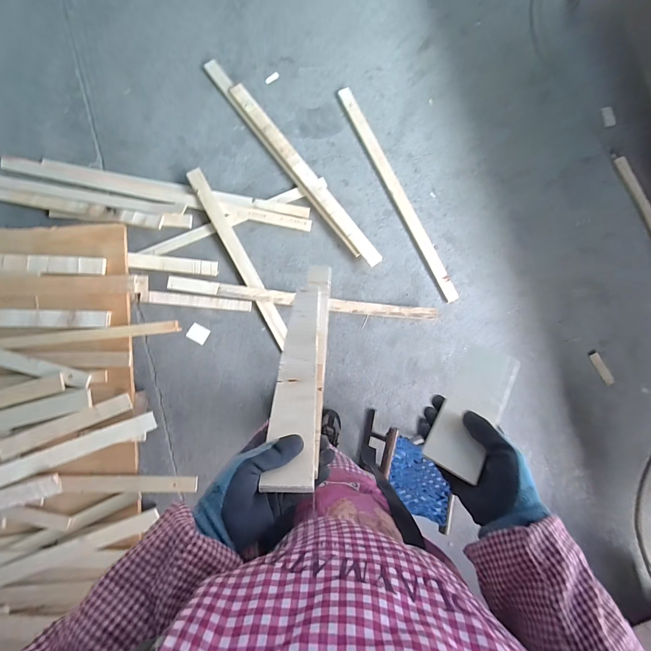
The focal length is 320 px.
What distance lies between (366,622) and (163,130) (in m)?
1.521

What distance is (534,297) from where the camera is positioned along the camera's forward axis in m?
1.261

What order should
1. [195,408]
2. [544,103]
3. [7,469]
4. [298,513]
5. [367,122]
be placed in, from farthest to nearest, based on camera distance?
[544,103] → [367,122] → [195,408] → [7,469] → [298,513]

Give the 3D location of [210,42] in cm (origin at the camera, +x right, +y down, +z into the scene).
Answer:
(-44.2, -108.8, 123.3)

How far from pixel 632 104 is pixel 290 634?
193.0 centimetres

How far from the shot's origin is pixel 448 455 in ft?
1.184

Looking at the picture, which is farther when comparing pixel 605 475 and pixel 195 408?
pixel 605 475

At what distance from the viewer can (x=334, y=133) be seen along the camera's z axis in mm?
1258

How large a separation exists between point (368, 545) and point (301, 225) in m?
1.104

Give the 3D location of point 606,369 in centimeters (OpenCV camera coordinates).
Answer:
(113.6, 17.7, 129.5)

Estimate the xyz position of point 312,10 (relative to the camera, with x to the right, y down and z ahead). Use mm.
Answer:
(-54, -1262, 1284)

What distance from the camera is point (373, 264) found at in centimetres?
119.1

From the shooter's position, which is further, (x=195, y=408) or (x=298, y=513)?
(x=195, y=408)

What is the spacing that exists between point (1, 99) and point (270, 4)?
1.062 m

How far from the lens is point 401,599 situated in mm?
189

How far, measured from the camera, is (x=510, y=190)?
127.4 cm

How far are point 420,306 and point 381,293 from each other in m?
0.157

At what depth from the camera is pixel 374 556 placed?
0.220m

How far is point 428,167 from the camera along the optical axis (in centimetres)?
128.2

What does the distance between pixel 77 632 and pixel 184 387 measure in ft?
3.127

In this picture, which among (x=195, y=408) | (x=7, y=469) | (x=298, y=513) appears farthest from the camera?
(x=195, y=408)

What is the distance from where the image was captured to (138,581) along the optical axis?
9.82 inches
